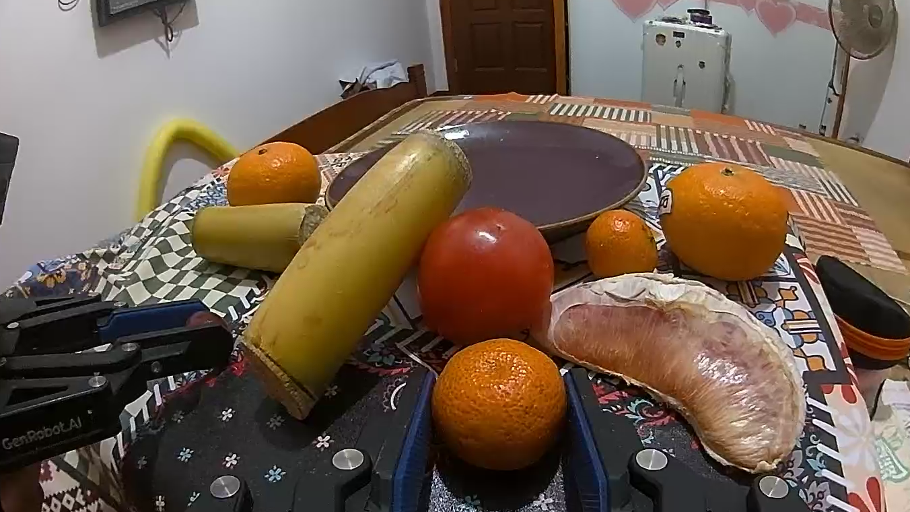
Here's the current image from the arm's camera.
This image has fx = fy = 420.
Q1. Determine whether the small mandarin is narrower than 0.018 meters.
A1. no

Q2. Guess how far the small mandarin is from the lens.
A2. around 0.10 meters

